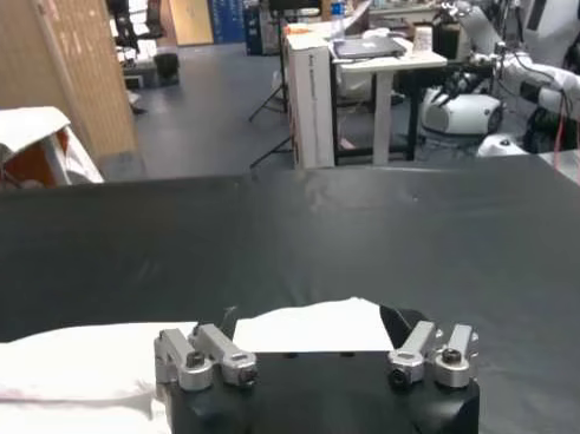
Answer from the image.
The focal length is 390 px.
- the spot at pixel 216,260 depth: 49 cm.
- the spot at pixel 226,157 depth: 283 cm.
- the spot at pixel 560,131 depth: 168 cm.
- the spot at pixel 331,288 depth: 43 cm.
